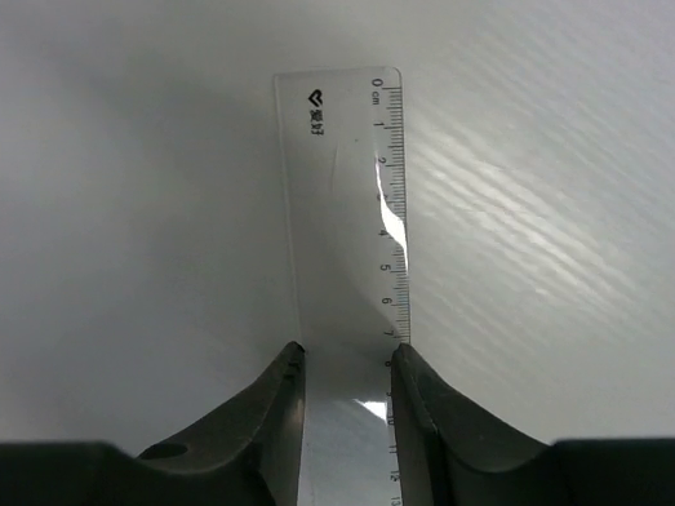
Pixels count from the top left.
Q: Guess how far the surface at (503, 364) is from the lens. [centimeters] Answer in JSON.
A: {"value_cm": 15.0}
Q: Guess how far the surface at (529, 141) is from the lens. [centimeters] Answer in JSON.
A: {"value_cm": 13.6}
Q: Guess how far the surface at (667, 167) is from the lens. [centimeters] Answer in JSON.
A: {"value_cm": 13.6}
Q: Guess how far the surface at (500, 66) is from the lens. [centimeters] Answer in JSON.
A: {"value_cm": 13.2}
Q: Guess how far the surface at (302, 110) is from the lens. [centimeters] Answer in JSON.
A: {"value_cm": 13.5}
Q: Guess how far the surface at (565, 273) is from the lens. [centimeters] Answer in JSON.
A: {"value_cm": 14.3}
